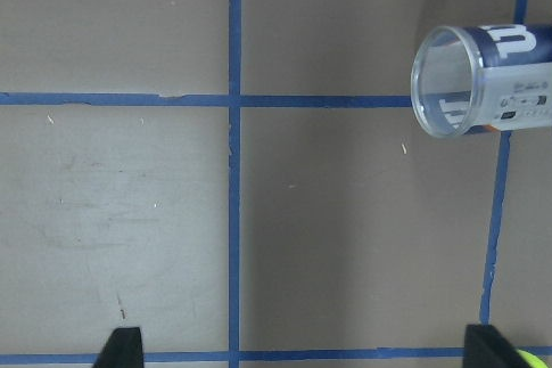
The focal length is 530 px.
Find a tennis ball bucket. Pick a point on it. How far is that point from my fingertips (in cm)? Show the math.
Where the fingertips would meet: at (302, 336), depth: about 15.9 cm
Tennis ball bucket: at (480, 78), depth: about 33.9 cm
Ahead = object depth - fingertip depth = 33.9 - 15.9 = 18.0 cm
Right of the fingertips: about 12.7 cm
Down from the fingertips: about -12.1 cm
Distance = sqrt(ahead^2 + right^2 + down^2) = sqrt(18.0^2 + 12.7^2 + (-12.1)^2) = 25.1 cm
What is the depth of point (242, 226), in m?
0.481
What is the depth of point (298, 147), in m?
0.467
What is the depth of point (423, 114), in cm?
39.2
